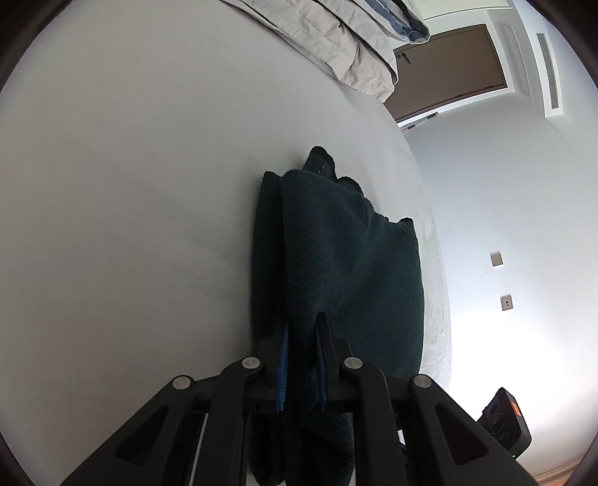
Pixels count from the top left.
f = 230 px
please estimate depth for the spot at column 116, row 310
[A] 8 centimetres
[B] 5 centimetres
[A] 8 centimetres
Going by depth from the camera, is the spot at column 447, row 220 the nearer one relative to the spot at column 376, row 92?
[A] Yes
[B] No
[B] No
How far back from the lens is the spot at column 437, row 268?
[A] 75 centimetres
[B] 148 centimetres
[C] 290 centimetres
[A] 75 centimetres
